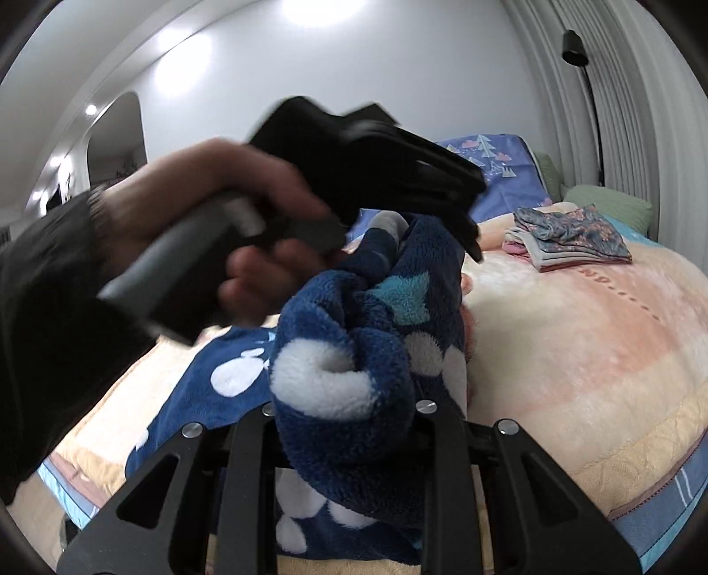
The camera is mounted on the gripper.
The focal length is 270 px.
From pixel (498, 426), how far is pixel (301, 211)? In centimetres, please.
11.2 cm
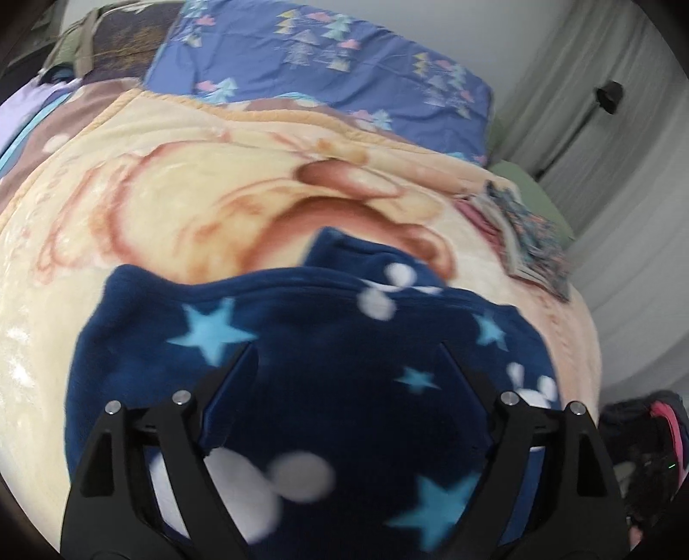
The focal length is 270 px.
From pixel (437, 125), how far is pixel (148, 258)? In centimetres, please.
113.7 cm
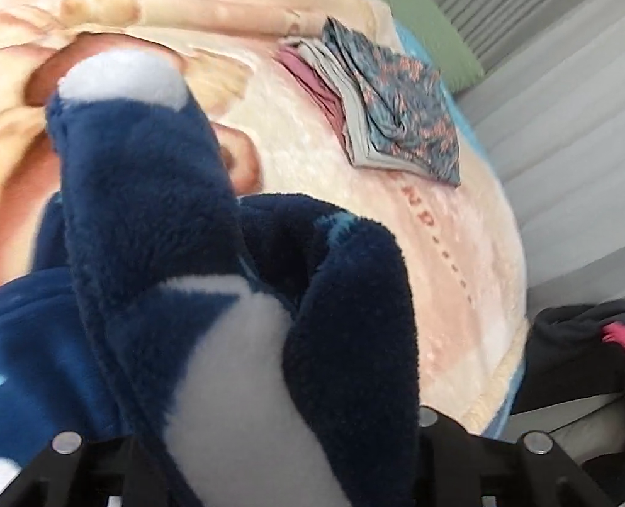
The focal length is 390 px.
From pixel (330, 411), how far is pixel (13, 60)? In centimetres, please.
43.6 cm
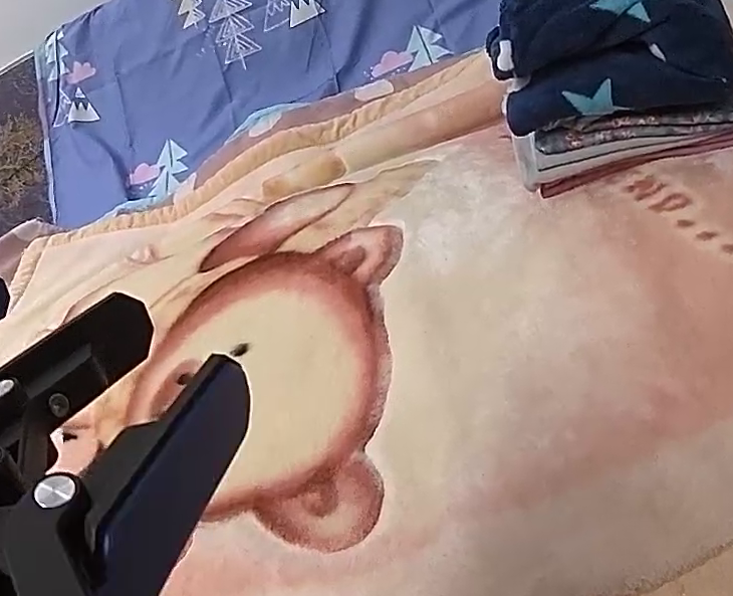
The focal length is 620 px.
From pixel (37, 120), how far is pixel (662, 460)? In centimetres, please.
151.1 cm
